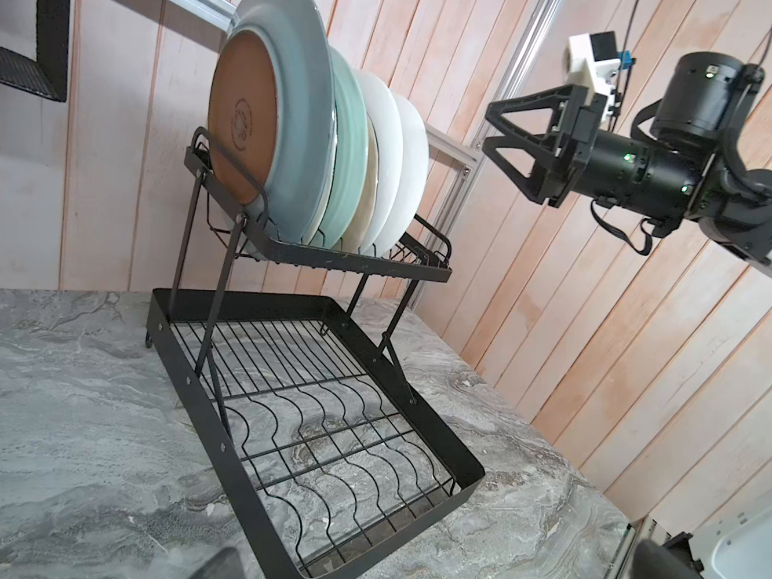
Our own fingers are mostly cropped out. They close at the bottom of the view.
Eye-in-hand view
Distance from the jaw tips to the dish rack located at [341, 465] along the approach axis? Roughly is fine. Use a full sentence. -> The approach depth from the fingertips to the dish rack located at [341, 465] is about 33 cm.
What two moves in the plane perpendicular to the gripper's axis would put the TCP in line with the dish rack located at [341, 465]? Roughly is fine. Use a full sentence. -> In gripper coordinates, pointing the fingers straight at the dish rack located at [341, 465] calls for a shift of 12 cm to the left and 27 cm down.
